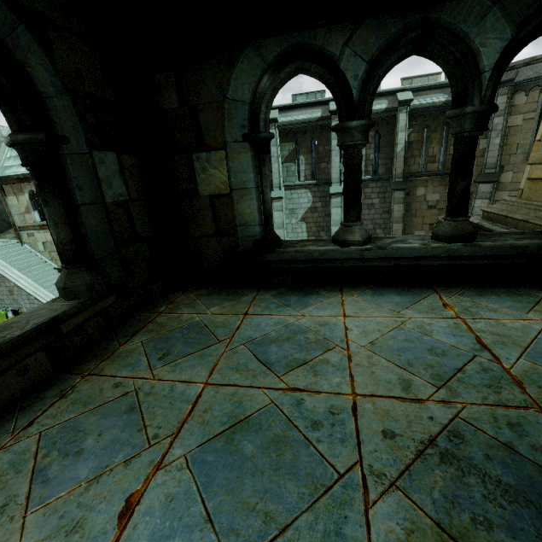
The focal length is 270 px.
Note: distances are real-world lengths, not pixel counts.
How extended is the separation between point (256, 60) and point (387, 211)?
1651 cm

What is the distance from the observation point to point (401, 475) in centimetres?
109

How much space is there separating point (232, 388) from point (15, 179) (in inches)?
840

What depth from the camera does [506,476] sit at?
1051 millimetres

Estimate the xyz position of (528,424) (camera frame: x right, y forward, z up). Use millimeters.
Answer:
(1171, 1244, -698)

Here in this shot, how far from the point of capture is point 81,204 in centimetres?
210

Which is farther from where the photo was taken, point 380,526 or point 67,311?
point 67,311

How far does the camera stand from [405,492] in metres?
1.03

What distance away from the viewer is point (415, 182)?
1637 centimetres

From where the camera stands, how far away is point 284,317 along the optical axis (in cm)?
236

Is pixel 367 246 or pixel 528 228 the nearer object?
pixel 367 246

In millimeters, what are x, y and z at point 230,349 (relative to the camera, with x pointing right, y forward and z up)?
(-298, 1988, -572)

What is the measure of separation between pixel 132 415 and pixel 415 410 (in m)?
1.48

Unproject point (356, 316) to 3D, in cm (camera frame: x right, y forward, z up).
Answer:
(71, 228, -38)

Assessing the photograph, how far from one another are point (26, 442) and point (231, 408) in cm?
104

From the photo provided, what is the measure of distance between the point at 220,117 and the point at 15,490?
113 inches

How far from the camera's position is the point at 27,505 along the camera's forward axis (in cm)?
110

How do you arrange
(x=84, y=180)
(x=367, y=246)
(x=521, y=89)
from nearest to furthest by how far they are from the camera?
(x=84, y=180) < (x=367, y=246) < (x=521, y=89)

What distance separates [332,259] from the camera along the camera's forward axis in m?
2.81

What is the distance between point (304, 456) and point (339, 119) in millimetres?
2613

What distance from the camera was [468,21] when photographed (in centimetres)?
204

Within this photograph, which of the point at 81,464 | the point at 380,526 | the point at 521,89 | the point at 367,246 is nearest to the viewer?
the point at 380,526
